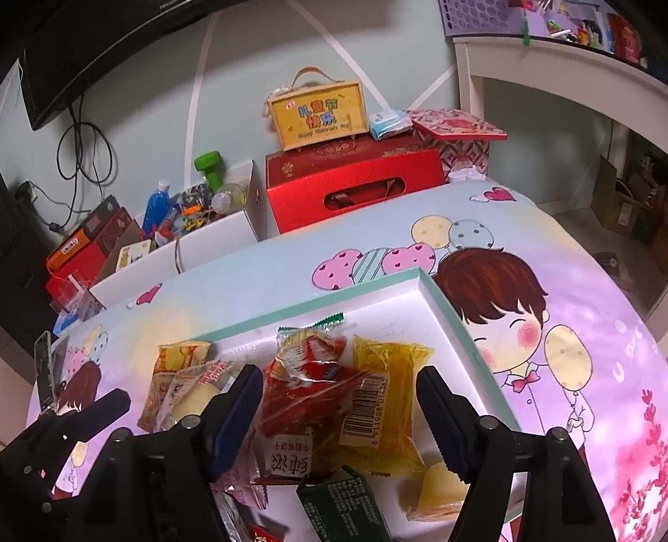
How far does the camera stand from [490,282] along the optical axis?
0.241 meters

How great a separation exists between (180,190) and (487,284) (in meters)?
0.754

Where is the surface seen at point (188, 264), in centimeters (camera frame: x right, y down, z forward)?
(-26.1, -1.6, 43.0)

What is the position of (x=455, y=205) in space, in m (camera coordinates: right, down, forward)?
(0.175, -0.099, 0.351)

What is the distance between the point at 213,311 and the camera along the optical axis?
0.312 metres

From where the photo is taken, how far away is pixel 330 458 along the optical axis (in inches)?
5.49

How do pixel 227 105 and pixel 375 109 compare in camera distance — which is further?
pixel 375 109

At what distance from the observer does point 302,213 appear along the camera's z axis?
0.460m

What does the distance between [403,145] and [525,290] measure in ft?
1.275

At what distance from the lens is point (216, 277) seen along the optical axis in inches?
14.37

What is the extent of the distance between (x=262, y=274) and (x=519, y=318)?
305mm

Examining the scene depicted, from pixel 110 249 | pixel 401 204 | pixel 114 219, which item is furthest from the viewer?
pixel 114 219

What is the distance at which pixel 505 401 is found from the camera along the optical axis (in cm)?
14.0

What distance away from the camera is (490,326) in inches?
8.30

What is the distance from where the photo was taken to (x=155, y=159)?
56.4 cm

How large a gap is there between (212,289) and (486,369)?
1.116 feet

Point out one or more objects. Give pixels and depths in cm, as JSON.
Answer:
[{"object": "red packet", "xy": [306, 394], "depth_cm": 15.2}, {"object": "white tray", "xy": [457, 320], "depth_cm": 20.0}]

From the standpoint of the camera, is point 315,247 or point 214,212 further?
point 214,212
